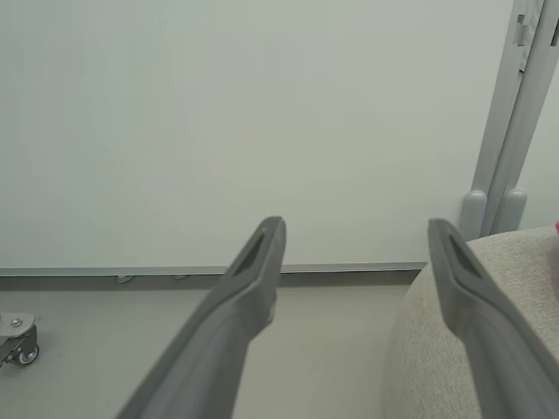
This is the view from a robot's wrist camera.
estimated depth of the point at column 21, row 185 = 0.647 m.
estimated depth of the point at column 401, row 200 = 0.584 m.
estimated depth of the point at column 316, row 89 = 0.504 m.
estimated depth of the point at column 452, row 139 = 0.517 m.
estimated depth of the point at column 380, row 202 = 0.592 m.
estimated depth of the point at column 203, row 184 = 0.610 m.
